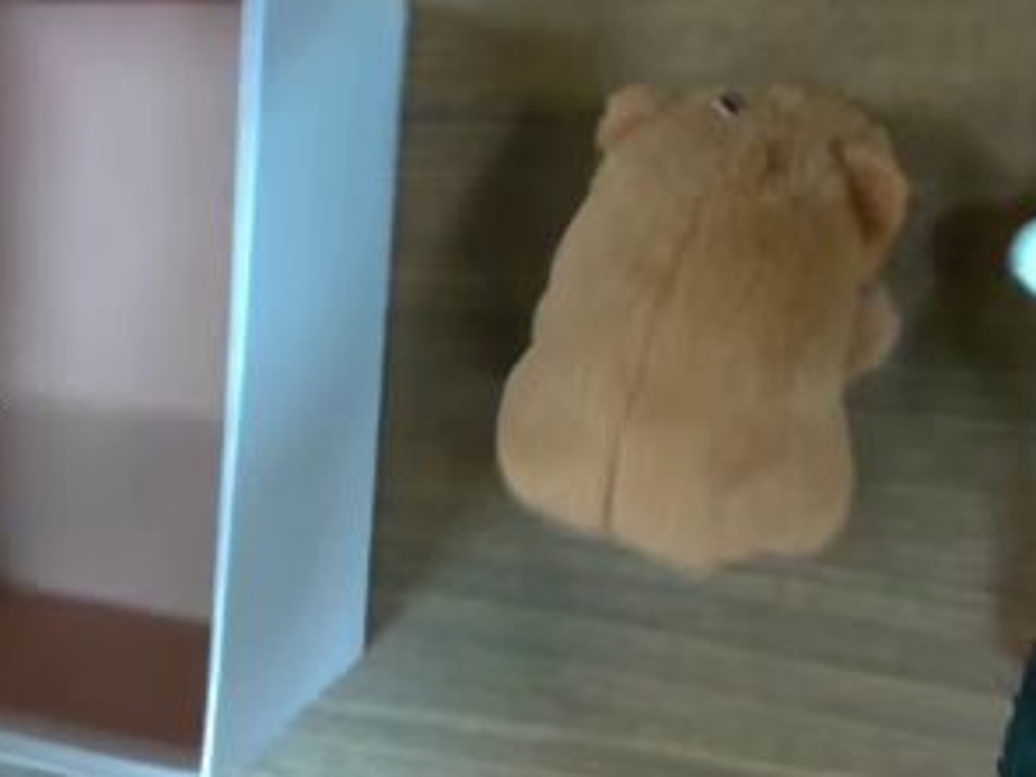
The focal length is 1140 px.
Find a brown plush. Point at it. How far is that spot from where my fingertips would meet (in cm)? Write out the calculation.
Where the fingertips would meet: pixel (474, 678), depth ≈ 9.5 cm
Brown plush: pixel (715, 316), depth ≈ 21.7 cm
Forward = object depth − fingertip depth = 21.7 − 9.5 = 12.2 cm
Right of the fingertips ≈ 4.6 cm
Down from the fingertips ≈ -2.4 cm
Total distance = √(forward² + right² + down²) = √(12.2² + 4.6² + (-2.4)²) = 13.3 cm
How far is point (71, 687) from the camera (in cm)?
28.8
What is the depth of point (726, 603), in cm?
29.9
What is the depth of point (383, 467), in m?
0.32
